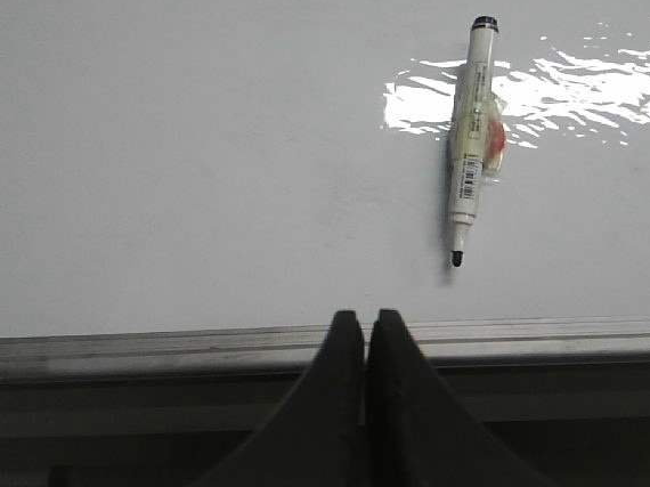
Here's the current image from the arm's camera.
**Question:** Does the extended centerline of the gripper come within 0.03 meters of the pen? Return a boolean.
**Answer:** False

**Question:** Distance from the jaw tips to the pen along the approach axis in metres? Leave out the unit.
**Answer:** 0.190

